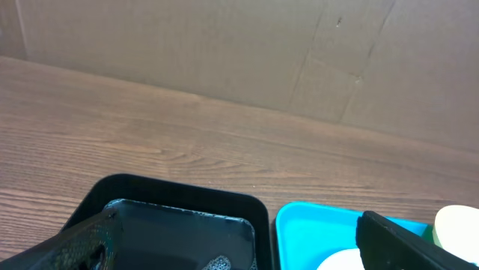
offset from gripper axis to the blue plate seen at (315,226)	Right 10cm and down 18cm
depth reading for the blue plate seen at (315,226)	32cm
